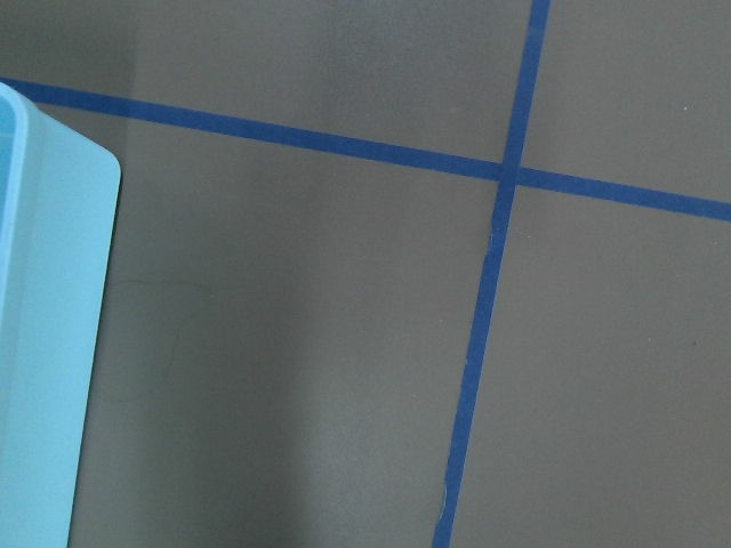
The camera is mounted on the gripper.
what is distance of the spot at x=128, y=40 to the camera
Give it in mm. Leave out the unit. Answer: 292
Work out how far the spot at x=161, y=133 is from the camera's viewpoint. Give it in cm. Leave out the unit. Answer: 29.6
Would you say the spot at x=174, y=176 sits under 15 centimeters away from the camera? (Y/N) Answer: N
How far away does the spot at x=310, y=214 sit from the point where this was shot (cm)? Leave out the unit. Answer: 30.4
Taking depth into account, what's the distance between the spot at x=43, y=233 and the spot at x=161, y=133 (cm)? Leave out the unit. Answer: 9.9
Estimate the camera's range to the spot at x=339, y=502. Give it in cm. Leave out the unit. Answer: 31.8
